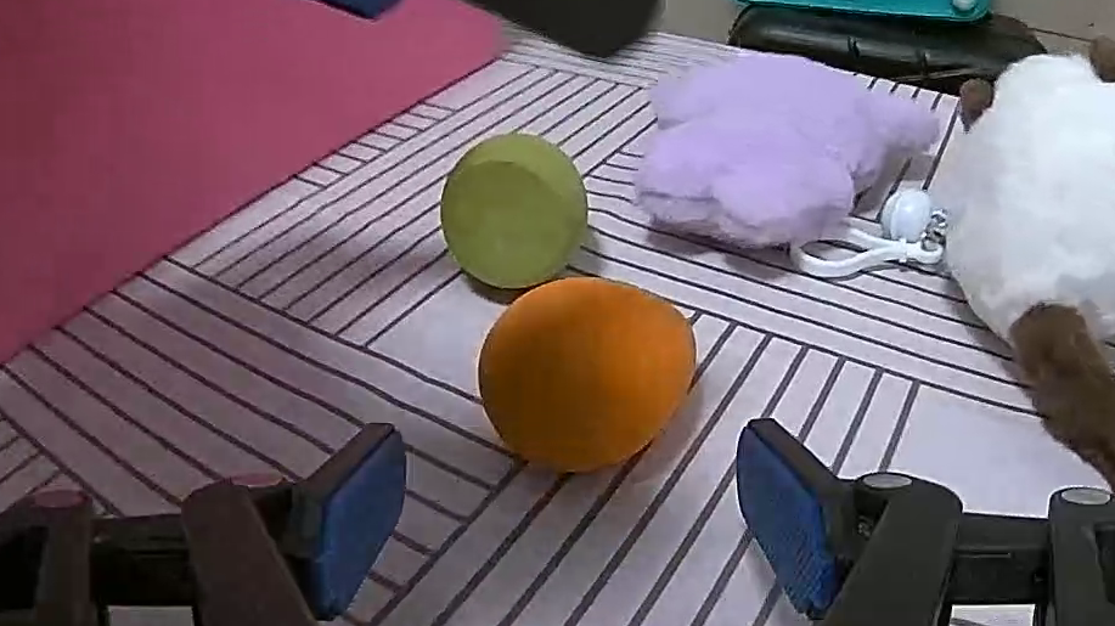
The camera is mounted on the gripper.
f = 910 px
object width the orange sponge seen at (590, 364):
42 mm
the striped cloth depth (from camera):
241 mm
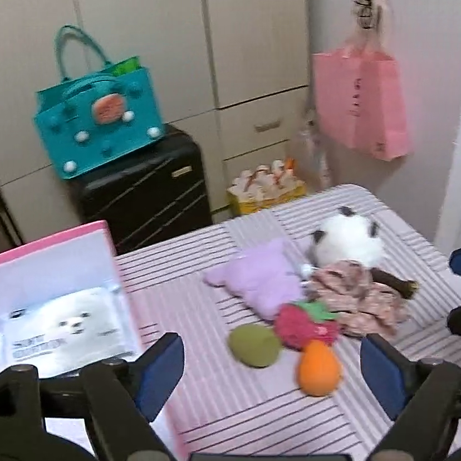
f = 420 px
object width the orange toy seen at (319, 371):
40 mm
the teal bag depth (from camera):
890 mm
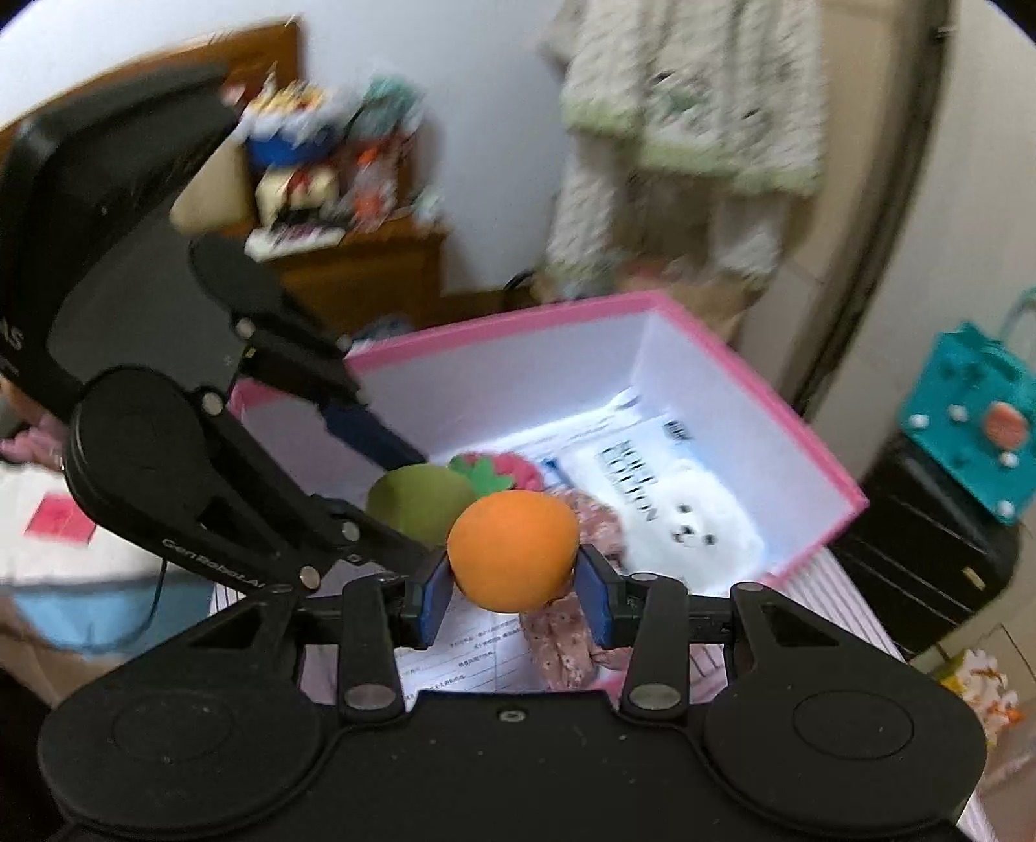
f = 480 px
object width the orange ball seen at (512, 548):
37 mm
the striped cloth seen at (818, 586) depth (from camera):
294 mm
